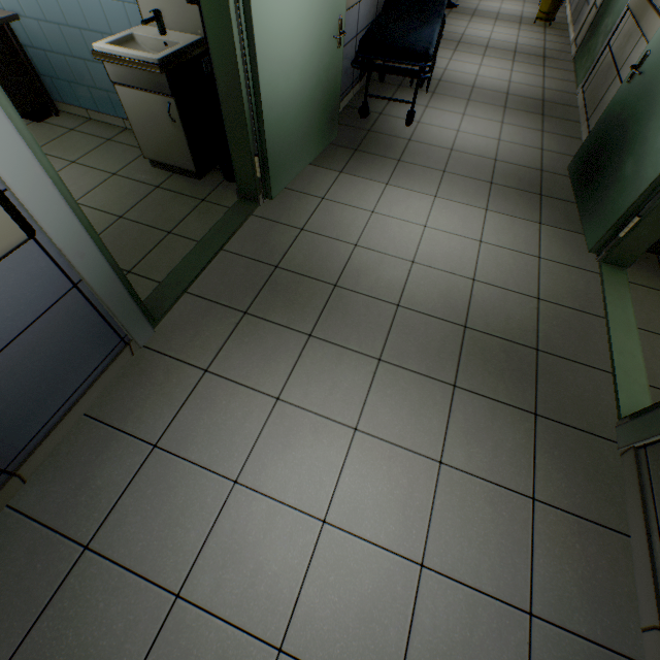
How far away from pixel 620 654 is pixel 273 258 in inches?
114

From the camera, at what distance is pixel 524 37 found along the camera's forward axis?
643 cm

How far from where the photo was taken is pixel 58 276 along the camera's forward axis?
60.0 inches

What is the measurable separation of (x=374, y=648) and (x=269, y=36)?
3.47m

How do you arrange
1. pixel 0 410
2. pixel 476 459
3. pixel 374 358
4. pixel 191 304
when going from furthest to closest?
pixel 191 304
pixel 374 358
pixel 476 459
pixel 0 410

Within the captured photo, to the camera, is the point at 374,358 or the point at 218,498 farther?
the point at 374,358

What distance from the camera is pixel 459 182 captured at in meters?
3.45

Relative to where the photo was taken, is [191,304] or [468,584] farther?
[191,304]

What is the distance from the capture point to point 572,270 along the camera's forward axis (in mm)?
2770

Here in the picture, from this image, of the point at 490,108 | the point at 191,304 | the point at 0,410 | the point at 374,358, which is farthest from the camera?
the point at 490,108

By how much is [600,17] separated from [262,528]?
8101 millimetres

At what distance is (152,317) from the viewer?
2.19 metres

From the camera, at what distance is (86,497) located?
5.46 feet

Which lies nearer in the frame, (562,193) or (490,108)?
(562,193)

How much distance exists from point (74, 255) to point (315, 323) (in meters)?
1.38

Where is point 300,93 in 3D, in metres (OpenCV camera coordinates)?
(-0.25, -2.01, 2.80)

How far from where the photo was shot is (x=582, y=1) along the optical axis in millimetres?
6629

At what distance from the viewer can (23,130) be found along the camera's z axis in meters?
1.22

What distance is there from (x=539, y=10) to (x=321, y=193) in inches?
306

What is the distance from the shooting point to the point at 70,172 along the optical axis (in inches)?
127

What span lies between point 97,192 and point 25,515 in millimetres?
2707

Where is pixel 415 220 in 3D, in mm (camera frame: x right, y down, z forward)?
(787, -1016, 3053)

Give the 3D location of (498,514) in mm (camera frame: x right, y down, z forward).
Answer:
(873, 953, 1709)
